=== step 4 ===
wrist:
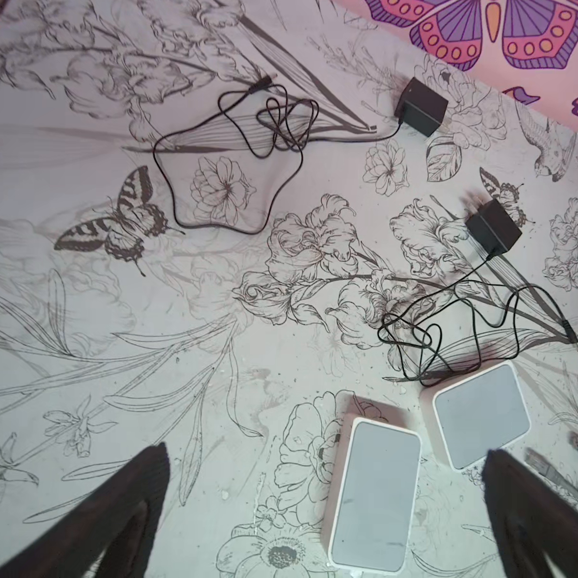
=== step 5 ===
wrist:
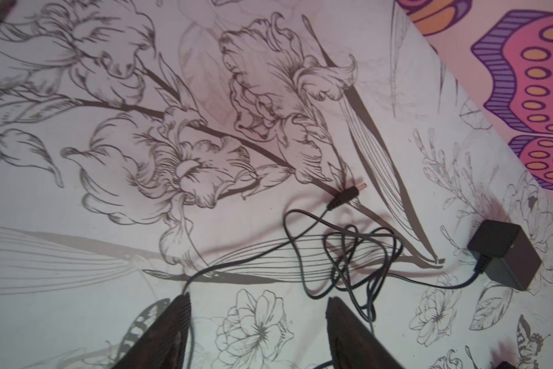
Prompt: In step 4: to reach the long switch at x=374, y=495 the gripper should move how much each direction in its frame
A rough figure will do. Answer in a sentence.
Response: The displacement from the fingertips to the long switch at x=374, y=495 in the end-effector frame is 4 centimeters right, 18 centimeters down and 10 centimeters forward.

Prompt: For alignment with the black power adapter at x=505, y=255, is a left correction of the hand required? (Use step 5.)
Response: no

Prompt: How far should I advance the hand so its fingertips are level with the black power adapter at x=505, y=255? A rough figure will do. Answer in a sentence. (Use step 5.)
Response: For the fingertips to be even with the black power adapter at x=505, y=255, the arm must advance 7 centimeters.

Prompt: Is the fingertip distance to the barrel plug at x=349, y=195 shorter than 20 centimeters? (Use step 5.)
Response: yes

